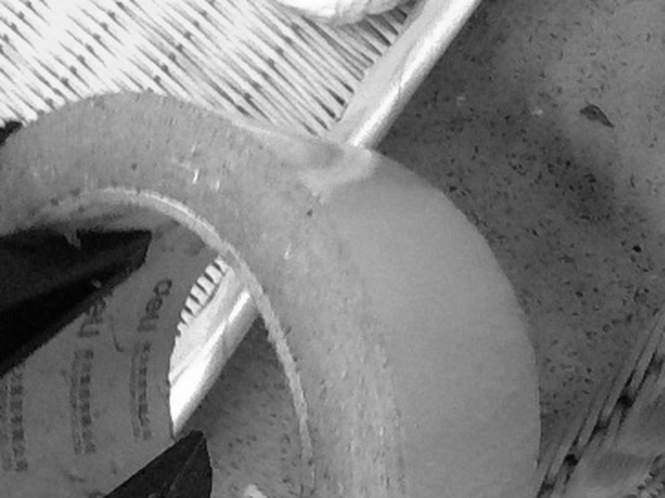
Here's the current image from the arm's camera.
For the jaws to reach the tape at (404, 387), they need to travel 1.2 cm left, 1.1 cm up and 0.0 cm back.
